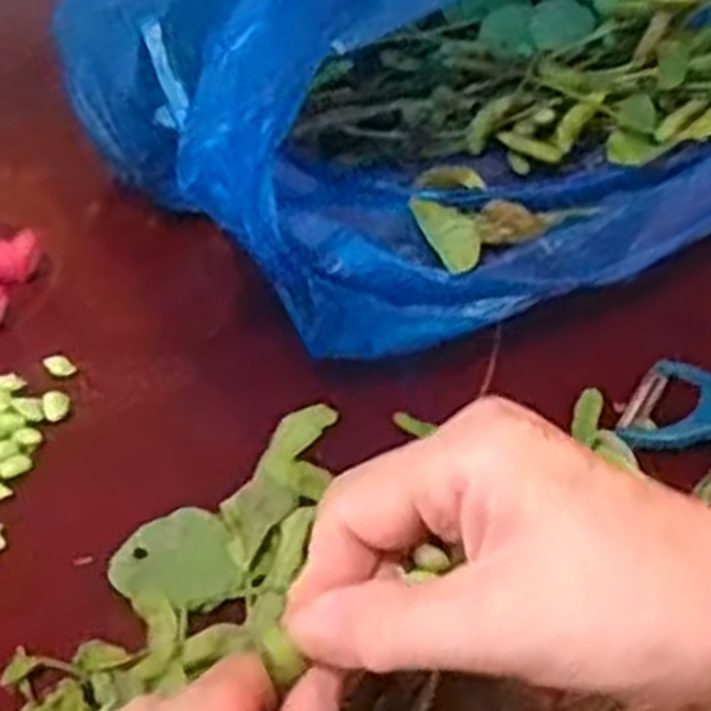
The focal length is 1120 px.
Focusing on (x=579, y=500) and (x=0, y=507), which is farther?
(x=0, y=507)

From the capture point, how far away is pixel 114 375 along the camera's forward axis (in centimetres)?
55.7

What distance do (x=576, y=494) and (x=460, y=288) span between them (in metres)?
0.272

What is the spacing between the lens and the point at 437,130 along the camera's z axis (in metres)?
0.670

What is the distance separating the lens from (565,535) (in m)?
0.256

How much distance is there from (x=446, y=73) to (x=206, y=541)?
0.333m

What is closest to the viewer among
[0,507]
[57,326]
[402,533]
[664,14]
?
[402,533]

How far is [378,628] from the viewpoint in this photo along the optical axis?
270mm

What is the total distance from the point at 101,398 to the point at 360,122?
0.241 meters

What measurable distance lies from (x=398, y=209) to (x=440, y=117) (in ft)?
0.297

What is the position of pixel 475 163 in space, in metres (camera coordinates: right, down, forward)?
(0.072, -0.115, 0.670)

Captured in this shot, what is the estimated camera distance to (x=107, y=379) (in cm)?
55.4

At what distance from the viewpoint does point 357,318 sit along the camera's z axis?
51.9 centimetres

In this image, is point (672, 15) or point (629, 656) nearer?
point (629, 656)

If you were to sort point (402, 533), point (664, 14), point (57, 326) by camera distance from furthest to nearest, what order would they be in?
1. point (664, 14)
2. point (57, 326)
3. point (402, 533)

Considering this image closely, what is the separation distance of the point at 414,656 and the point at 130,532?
23.6cm

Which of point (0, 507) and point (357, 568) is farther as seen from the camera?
point (0, 507)

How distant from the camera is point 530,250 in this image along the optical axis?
1.947 ft

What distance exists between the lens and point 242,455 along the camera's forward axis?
1.678 feet

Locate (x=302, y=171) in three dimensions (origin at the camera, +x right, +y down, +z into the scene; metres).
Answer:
(-0.028, -0.098, 0.601)

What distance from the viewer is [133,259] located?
0.627 metres

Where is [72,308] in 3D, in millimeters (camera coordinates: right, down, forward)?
(-150, -25, 602)

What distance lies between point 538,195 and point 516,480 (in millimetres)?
422
